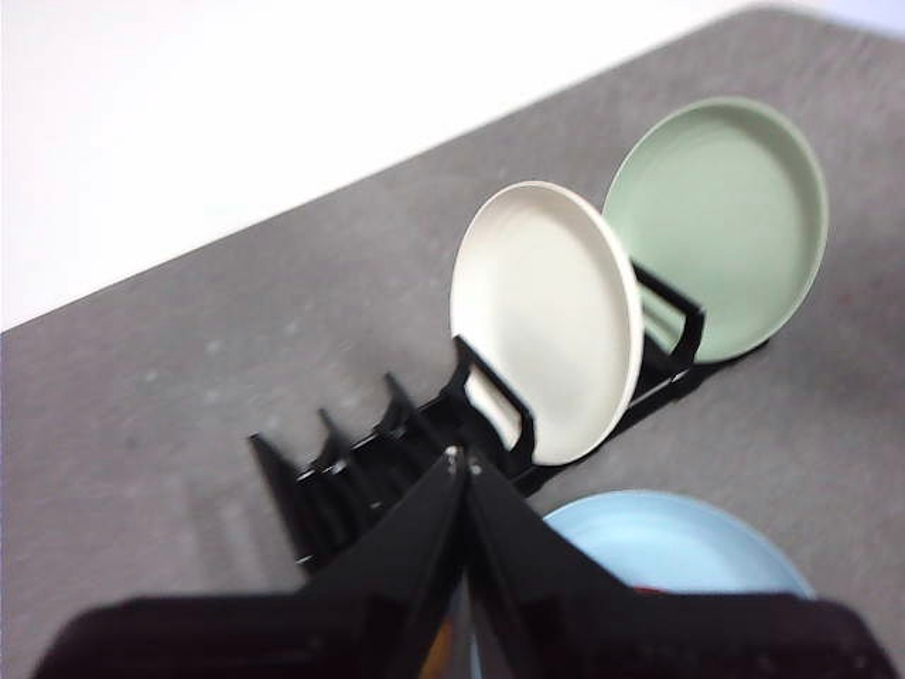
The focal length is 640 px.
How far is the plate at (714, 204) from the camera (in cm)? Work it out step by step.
True size ~ 18.4 cm
Opposite edges: (666, 119), (793, 312)
Size in pixels = sqrt((793 - 666)**2 + (312 - 119)**2) = 231 px
Distance from the camera = focal length * true size / size in pixels = 640 * 18.4 / 231 = 51.0 cm
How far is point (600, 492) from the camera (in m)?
0.480
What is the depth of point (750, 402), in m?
0.511
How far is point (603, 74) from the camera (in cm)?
93.8
